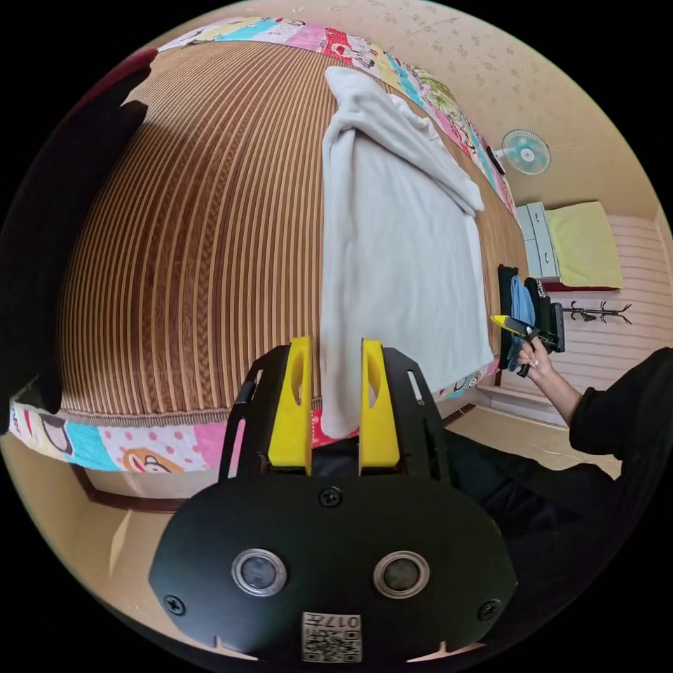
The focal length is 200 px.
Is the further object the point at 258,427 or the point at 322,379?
the point at 322,379

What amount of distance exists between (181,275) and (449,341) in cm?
39.5

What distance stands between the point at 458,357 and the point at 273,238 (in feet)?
1.22

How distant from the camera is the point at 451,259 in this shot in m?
0.33

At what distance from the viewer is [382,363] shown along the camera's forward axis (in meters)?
0.10

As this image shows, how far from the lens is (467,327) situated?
36.9 cm

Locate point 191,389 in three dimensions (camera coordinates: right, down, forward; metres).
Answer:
(-0.135, 0.042, 0.147)

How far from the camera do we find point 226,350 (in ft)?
0.54

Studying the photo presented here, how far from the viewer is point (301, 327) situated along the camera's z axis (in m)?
0.20

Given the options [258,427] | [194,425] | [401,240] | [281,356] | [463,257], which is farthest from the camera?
[463,257]

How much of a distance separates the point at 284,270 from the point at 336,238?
0.07 metres

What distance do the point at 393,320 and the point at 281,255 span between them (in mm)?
156

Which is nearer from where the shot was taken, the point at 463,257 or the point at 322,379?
the point at 322,379

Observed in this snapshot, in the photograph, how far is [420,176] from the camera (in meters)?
0.28

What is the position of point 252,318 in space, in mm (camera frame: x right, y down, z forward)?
(-81, -23, 173)

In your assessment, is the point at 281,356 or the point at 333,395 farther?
the point at 333,395

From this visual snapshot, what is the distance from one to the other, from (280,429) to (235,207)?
20.7cm

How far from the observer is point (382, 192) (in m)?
0.23

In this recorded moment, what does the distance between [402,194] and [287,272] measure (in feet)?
0.79

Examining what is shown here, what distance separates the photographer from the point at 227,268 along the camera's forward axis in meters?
0.16

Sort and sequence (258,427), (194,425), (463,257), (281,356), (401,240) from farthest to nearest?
(463,257), (401,240), (194,425), (281,356), (258,427)

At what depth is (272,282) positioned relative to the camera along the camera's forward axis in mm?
181

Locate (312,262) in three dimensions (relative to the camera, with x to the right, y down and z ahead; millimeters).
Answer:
(-29, -87, 201)
